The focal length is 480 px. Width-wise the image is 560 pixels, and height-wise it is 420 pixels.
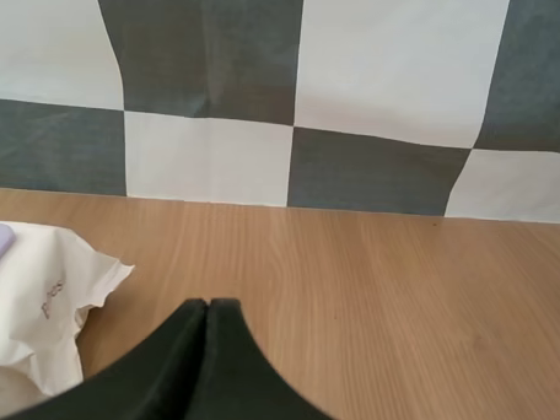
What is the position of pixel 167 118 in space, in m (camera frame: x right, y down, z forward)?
(-0.101, -0.082, 0.421)

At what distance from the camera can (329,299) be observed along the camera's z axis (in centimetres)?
33.7

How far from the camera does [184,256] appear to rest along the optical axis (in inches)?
14.74

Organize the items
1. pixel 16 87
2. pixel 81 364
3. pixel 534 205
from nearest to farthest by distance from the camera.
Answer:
pixel 81 364 < pixel 16 87 < pixel 534 205

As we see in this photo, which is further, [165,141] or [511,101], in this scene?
[165,141]

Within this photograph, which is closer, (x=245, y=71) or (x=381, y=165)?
(x=245, y=71)

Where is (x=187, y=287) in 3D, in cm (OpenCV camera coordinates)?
(-6.6, 5.5, 34.1)

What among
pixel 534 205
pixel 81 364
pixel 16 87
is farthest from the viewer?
pixel 534 205

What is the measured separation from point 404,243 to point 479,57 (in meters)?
0.16

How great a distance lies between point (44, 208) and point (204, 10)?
22.4cm

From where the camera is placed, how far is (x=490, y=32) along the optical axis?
0.36 metres

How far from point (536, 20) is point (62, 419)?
0.41m

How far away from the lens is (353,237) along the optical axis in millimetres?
415

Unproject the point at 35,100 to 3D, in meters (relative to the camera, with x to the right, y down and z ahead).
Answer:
(-0.220, -0.099, 0.414)

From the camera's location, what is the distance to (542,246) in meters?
0.42

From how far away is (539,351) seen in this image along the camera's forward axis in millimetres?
313

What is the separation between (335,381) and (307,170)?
21.4 centimetres

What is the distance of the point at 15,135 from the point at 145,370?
16.90 inches

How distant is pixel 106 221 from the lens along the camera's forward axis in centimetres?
40.8

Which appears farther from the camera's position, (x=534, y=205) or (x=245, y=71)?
(x=534, y=205)

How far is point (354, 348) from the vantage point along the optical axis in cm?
29.8

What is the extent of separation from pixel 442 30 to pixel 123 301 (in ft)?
1.01

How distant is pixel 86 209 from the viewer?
42.4 cm
